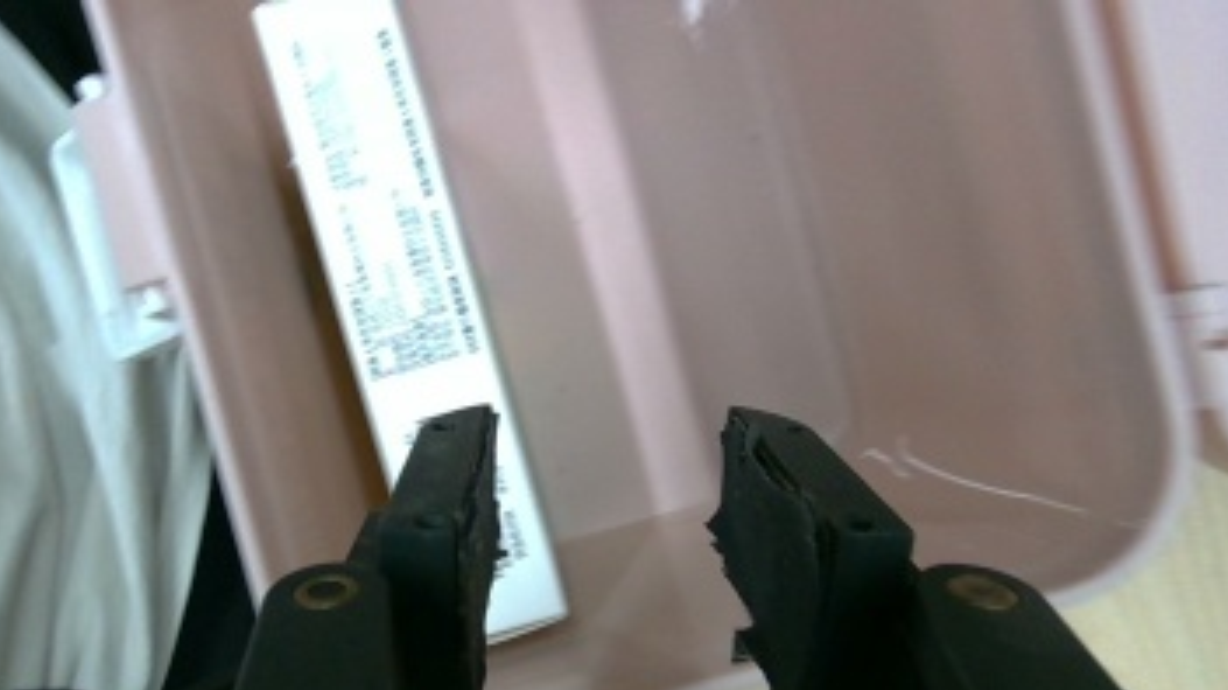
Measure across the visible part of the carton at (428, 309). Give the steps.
Actual span ≈ 2.9 cm
Opposite edges: (343, 334), (477, 295)
Span in pixels = √((477 - 343)² + (334 - 295)²) = 140 px
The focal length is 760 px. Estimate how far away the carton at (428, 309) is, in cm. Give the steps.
Depth = focal length × actual span / span in pixels = 760 × 2.9 / 140 = 15.7 cm
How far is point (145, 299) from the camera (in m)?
0.131
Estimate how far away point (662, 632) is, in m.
0.150
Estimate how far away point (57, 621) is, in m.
0.278
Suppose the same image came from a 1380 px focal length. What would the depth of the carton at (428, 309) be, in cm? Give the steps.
Depth = focal length × actual span / span in pixels = 1380 × 2.9 / 140 = 28.6 cm
